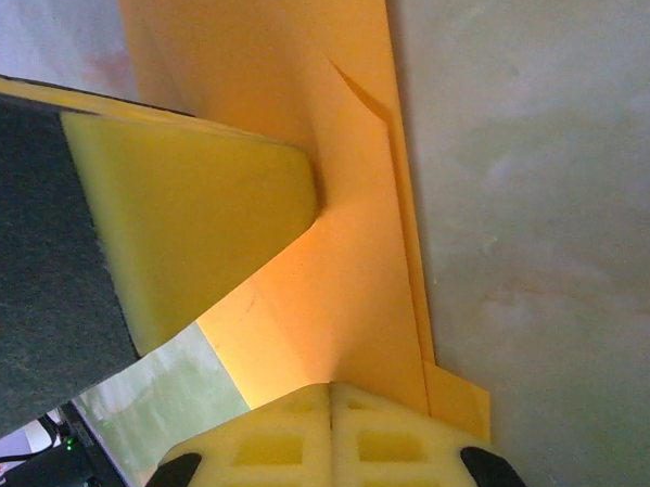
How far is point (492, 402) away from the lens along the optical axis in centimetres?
6.7

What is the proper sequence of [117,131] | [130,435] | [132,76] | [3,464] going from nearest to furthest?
1. [117,131]
2. [132,76]
3. [130,435]
4. [3,464]

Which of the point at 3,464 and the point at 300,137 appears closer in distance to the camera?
the point at 300,137

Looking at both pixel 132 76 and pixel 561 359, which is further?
pixel 132 76

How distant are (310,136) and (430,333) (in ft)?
0.137

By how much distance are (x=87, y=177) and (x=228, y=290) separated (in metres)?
0.026

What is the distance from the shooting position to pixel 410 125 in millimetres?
64

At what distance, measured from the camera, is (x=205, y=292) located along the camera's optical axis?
0.214 ft

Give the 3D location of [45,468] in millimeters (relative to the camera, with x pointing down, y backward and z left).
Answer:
(196, -366, 245)

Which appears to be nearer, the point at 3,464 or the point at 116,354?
the point at 116,354

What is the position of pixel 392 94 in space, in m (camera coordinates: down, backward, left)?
(-0.023, -0.065, -0.010)

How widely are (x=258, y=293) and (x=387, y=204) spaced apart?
5.0 cm

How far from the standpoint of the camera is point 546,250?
55 millimetres

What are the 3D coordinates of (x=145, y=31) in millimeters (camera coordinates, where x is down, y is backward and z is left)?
(-59, -115, 50)

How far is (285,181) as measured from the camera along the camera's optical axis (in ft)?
0.242

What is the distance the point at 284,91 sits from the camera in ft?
0.266

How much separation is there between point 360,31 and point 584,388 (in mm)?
60

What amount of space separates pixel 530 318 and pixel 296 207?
0.042 meters

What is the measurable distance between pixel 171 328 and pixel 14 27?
0.802ft

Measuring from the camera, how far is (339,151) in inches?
2.96

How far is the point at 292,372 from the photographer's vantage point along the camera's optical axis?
10.6 cm

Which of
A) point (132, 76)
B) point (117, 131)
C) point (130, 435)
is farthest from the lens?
point (130, 435)

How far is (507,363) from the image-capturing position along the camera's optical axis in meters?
0.063
